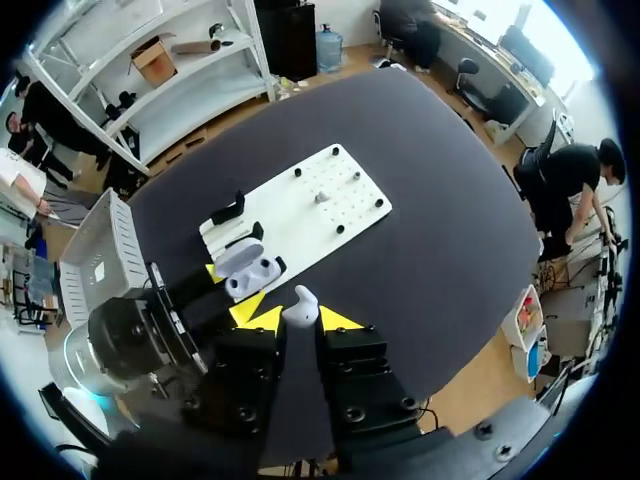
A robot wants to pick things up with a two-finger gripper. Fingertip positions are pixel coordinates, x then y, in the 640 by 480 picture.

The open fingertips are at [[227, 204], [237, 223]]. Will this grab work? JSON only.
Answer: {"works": true}

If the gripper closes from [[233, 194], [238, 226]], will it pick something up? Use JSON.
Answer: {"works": true}

